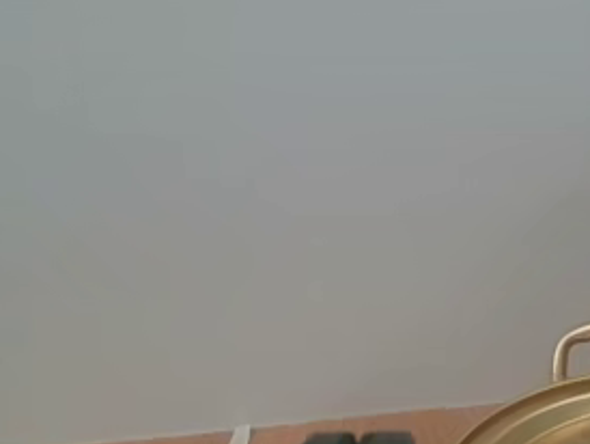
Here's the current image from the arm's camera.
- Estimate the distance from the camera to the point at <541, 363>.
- Approximately 47.9 cm.
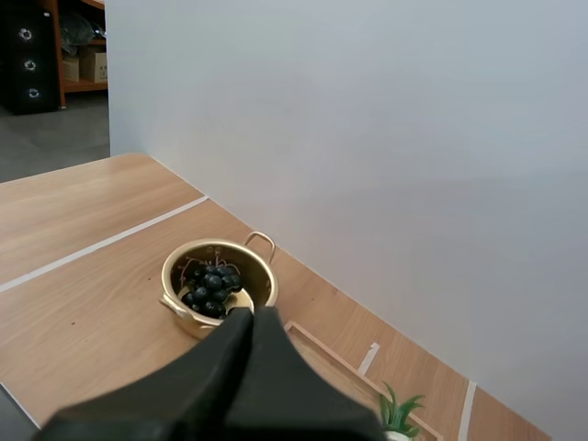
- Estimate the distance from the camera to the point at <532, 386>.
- Approximately 53.8 cm.
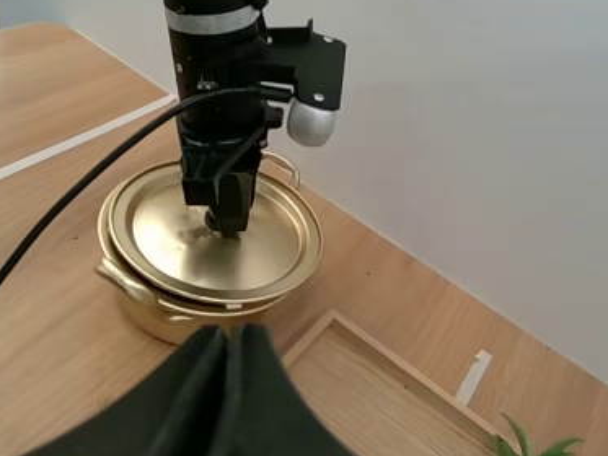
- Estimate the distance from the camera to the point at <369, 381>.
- Approximately 52.1 cm.
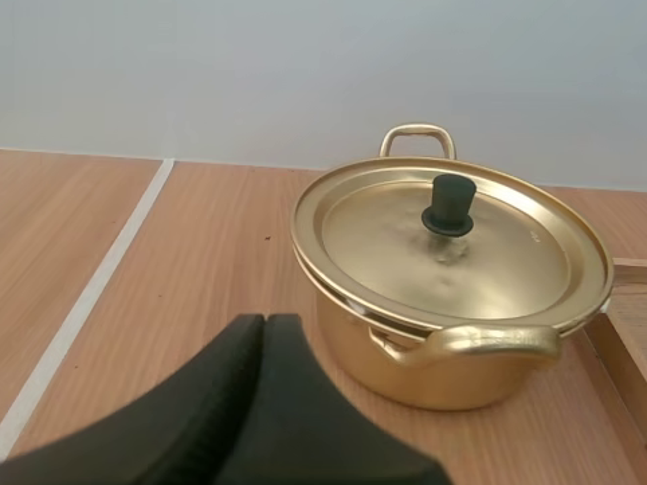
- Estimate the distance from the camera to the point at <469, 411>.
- Approximately 27.7 cm.
